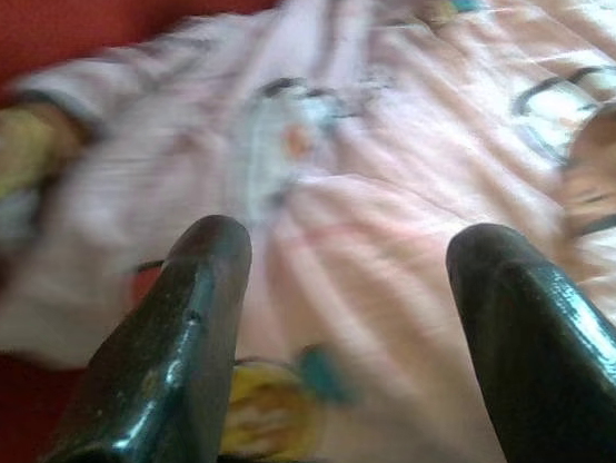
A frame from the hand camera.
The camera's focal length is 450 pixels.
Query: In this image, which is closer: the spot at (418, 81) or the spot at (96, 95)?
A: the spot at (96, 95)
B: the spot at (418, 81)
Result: A
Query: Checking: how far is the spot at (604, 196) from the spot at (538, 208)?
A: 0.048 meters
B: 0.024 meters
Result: A
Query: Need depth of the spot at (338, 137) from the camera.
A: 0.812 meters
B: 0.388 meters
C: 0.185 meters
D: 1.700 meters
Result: B
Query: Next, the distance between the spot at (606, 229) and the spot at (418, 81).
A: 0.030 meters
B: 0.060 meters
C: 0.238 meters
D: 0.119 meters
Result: C
